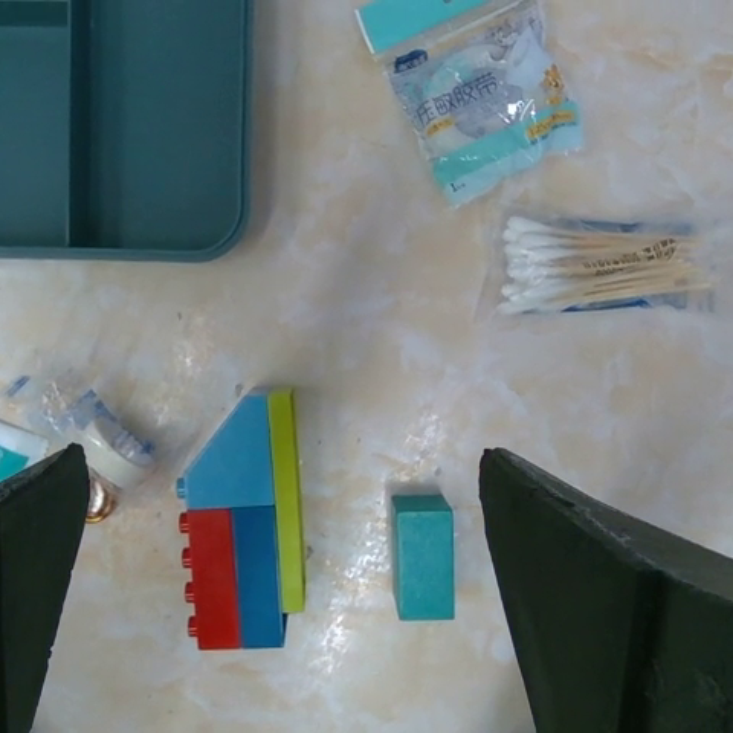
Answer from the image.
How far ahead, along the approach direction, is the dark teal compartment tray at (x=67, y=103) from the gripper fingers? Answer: approx. 0.193 m
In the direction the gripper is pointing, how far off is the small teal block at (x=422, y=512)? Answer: approx. 0.059 m
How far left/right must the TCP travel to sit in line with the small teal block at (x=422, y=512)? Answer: 0.058 m to the right
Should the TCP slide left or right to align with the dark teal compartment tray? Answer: left
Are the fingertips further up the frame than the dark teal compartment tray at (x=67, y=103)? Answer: no
